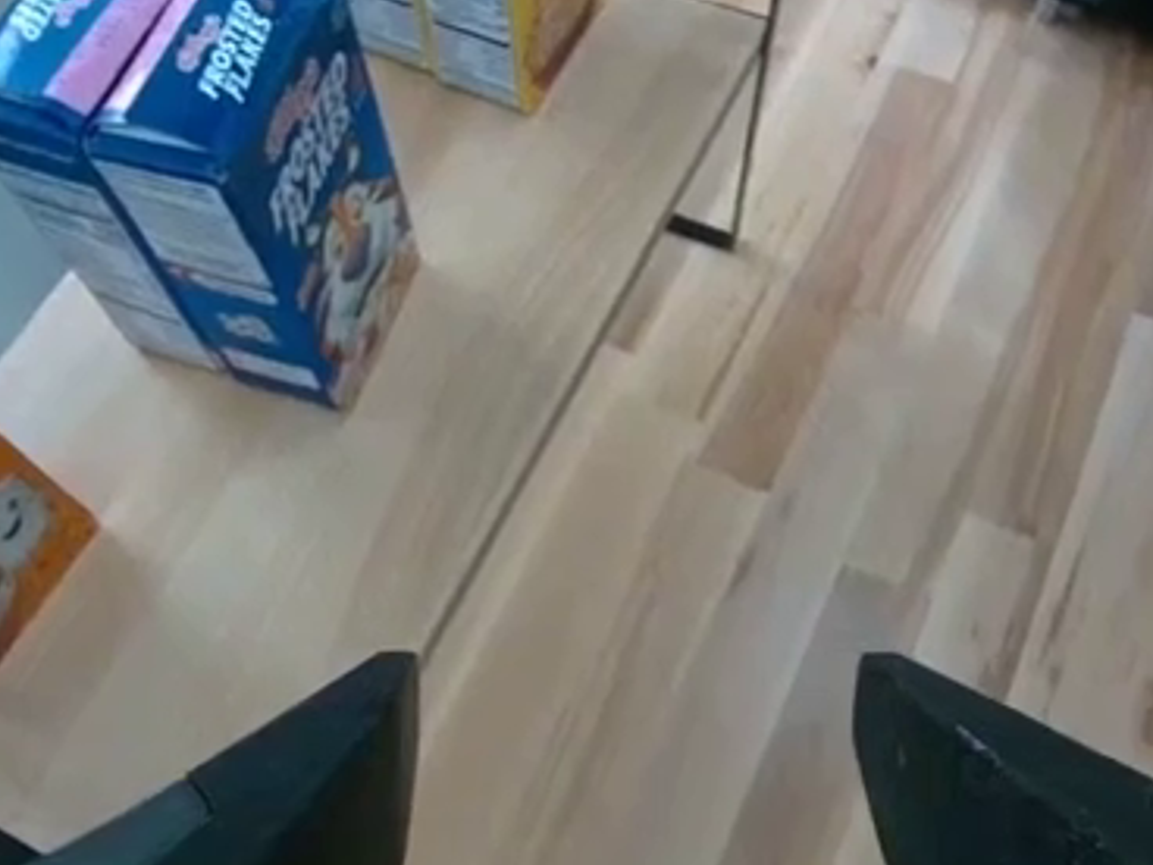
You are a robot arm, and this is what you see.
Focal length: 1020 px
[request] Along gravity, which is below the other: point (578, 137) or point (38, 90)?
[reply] point (578, 137)
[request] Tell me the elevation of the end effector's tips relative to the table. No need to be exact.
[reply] 14 inches
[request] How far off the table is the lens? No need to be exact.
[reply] 18 inches
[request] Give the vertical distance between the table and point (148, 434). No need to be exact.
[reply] 6 inches
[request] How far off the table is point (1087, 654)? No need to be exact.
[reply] 0 inches
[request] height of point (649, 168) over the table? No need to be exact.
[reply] 6 inches
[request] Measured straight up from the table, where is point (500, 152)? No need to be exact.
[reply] 6 inches
